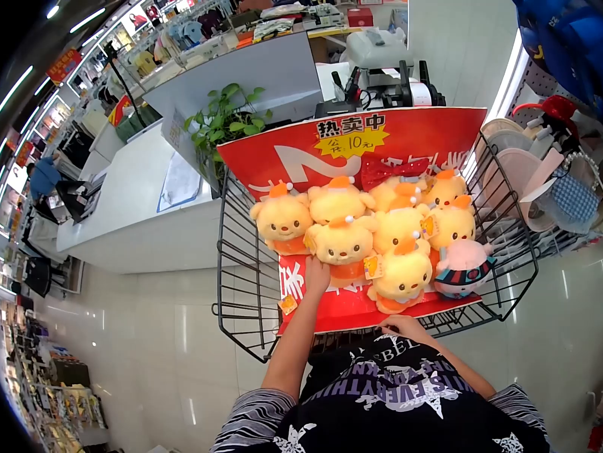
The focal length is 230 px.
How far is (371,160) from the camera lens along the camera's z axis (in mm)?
496

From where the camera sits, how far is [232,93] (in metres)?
0.53

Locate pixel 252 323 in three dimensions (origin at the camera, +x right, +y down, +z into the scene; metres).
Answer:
(-0.377, 0.711, 1.592)

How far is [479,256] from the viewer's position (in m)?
0.41

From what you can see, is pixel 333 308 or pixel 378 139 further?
pixel 333 308

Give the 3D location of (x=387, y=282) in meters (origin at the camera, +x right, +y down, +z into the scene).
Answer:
(0.183, 0.119, 0.464)

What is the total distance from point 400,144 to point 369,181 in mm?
196

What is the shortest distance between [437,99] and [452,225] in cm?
31.8

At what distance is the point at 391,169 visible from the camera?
0.51 m

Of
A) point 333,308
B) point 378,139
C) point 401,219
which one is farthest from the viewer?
point 333,308

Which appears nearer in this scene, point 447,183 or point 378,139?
point 378,139

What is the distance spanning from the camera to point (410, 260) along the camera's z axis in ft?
1.47

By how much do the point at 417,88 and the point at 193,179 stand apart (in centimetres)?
75.8

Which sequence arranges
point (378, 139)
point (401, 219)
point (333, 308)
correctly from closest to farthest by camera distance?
1. point (378, 139)
2. point (401, 219)
3. point (333, 308)

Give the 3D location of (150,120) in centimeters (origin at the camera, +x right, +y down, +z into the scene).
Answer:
(-164.8, -114.0, 192.2)

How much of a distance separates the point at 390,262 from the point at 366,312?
0.21 meters

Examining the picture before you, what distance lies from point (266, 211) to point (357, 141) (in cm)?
27.6

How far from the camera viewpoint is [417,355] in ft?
0.87

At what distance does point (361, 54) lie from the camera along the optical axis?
2.105 ft

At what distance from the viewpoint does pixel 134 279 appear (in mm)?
1711

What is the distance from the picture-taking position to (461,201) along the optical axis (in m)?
0.48

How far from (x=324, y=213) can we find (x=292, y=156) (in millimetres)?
156
